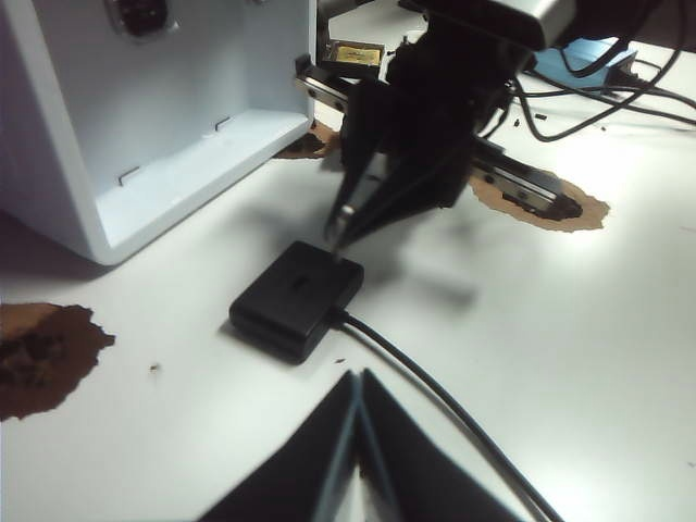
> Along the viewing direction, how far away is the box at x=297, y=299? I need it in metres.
0.288 metres.
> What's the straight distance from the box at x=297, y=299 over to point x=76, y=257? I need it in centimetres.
16.6 centimetres.
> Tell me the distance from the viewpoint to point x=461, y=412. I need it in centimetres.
25.9 centimetres.
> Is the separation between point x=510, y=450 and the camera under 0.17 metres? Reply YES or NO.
NO.
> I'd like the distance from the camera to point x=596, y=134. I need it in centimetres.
49.9 centimetres.
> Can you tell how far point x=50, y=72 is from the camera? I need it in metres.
0.240 metres.
